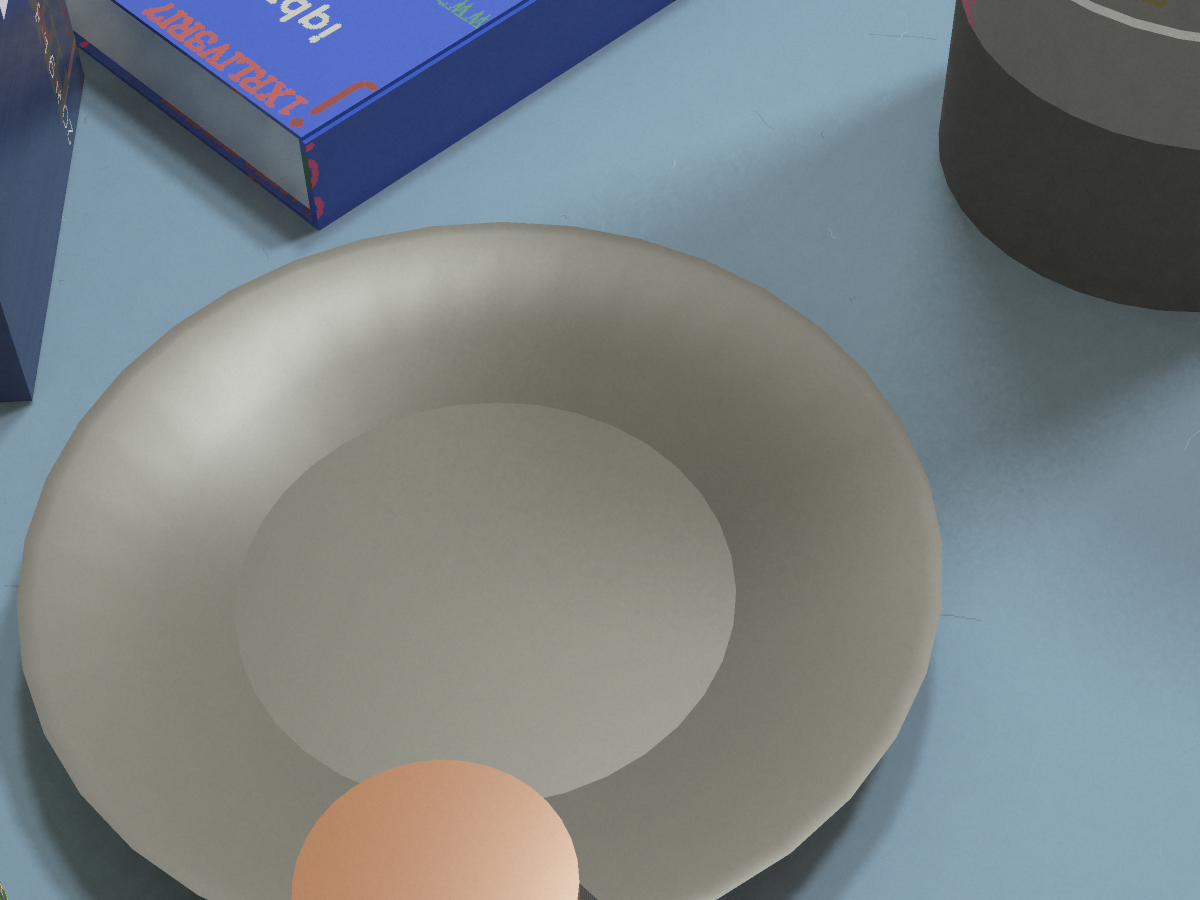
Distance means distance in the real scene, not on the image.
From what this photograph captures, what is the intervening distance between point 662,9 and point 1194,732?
0.202m

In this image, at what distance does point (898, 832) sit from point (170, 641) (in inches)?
4.71

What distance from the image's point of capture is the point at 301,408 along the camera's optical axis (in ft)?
1.266

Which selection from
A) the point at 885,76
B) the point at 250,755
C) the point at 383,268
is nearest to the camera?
the point at 250,755

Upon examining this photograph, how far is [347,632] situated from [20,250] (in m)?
0.098

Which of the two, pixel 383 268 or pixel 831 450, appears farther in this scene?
pixel 383 268

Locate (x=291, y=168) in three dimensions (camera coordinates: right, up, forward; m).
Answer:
(-0.060, 0.055, 0.425)

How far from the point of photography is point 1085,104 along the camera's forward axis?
1.252ft

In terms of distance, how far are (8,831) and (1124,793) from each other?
6.87 inches

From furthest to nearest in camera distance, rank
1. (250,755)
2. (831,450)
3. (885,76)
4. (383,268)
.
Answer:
1. (885,76)
2. (383,268)
3. (831,450)
4. (250,755)

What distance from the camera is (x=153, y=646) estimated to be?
35.0 centimetres

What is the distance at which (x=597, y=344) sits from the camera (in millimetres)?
392

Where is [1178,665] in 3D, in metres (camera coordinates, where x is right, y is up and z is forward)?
(0.095, -0.035, 0.357)

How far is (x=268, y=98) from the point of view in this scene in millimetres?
417

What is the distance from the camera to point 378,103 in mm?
419

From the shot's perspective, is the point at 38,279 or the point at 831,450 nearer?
the point at 831,450

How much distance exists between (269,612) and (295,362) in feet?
0.164

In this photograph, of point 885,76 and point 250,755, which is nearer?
point 250,755

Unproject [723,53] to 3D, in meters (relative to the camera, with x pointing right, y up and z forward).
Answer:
(0.026, 0.083, 0.460)

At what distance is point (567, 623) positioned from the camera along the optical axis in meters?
0.360

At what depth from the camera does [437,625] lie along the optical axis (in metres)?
0.360

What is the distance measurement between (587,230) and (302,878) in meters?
0.195

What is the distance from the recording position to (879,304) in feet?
1.351
